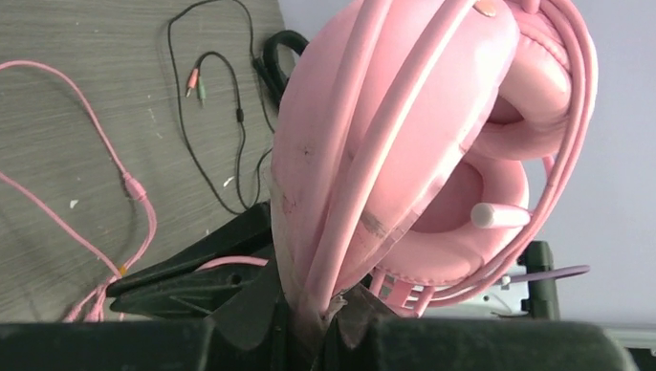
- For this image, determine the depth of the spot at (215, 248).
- 29.6 cm.
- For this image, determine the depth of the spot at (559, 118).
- 15.6 cm.
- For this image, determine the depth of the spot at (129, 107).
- 49.4 cm.
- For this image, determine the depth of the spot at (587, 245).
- 73.7 cm.
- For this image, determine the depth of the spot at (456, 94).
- 9.3 cm.
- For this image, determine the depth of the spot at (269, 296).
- 9.2 cm.
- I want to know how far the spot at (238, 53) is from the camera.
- 68.9 cm.
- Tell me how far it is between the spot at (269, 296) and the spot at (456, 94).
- 6.1 cm.
